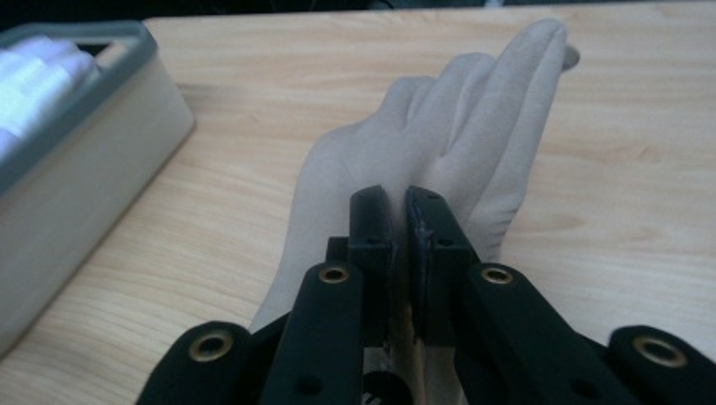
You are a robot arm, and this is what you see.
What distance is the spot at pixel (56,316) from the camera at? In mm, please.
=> 242
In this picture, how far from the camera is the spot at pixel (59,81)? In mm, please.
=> 278
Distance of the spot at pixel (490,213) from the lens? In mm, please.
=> 126
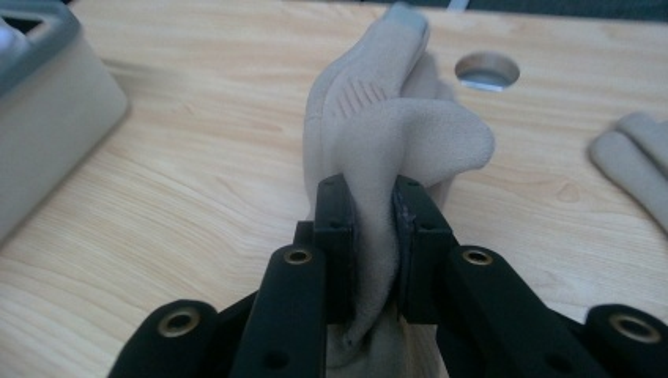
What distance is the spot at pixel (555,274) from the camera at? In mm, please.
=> 182
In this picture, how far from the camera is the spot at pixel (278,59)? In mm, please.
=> 329
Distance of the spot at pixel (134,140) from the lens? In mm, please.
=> 291
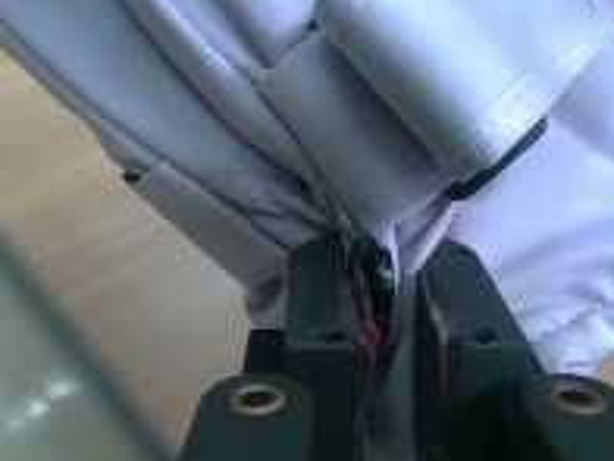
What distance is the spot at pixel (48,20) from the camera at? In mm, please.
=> 104
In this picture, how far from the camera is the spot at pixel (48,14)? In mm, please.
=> 105
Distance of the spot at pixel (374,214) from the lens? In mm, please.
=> 98
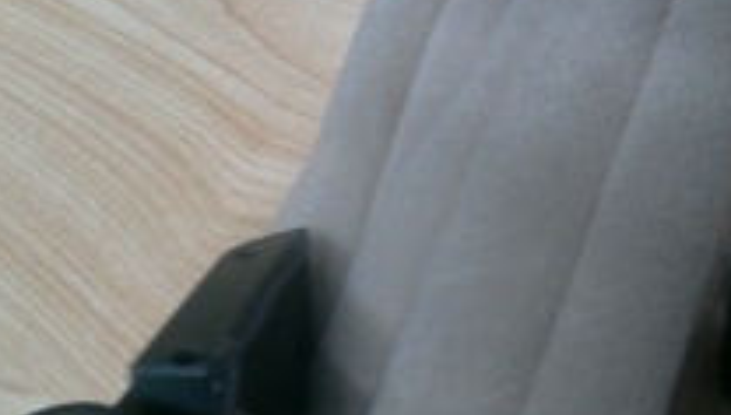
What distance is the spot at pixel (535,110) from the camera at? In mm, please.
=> 80
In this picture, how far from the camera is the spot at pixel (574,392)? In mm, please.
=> 74
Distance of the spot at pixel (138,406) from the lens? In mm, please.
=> 71
